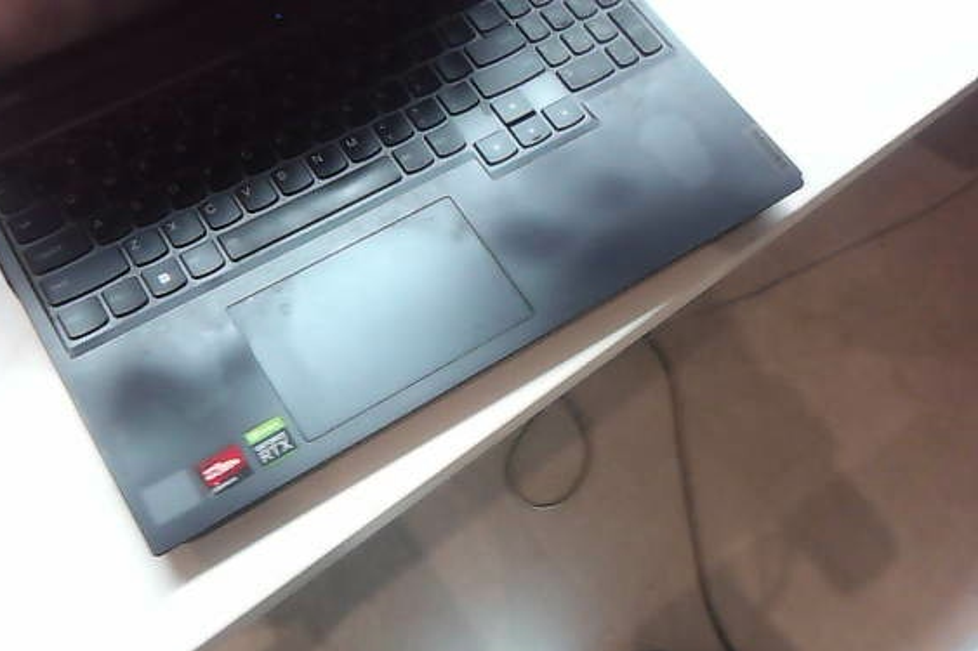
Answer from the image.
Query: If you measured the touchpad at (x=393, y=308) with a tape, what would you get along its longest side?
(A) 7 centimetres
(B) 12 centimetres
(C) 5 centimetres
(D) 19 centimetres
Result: (B) 12 centimetres
